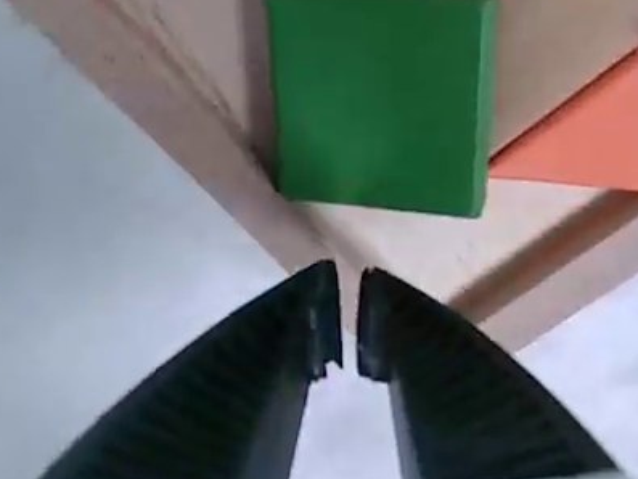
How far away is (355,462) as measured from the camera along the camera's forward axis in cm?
17.5

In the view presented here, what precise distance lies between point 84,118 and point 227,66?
3.0cm

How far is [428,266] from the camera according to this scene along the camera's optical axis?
0.492ft

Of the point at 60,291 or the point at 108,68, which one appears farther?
the point at 60,291

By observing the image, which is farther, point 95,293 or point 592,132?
point 95,293

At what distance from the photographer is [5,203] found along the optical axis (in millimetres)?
146

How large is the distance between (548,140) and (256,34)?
0.178ft

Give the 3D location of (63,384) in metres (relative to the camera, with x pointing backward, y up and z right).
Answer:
(-0.165, -0.031, -0.055)

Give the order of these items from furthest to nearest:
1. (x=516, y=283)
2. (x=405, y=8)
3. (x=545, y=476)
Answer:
(x=516, y=283) → (x=405, y=8) → (x=545, y=476)

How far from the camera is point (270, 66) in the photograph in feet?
0.410

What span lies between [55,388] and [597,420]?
0.121 meters

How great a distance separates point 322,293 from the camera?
0.403 feet

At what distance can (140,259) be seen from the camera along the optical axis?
151mm

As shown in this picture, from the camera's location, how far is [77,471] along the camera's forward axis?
0.086 m

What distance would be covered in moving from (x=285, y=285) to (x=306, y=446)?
0.063 metres

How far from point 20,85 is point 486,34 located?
8.5 centimetres

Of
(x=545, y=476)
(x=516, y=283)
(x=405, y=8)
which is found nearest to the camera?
(x=545, y=476)

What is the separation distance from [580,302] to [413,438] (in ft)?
0.240

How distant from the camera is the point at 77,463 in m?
0.087

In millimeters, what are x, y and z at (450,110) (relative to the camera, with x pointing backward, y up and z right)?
(-117, 21, 22)

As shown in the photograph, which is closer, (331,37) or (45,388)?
(331,37)

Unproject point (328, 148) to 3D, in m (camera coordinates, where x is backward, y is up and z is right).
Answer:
(-0.128, 0.016, 0.002)

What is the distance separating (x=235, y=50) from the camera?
0.128m
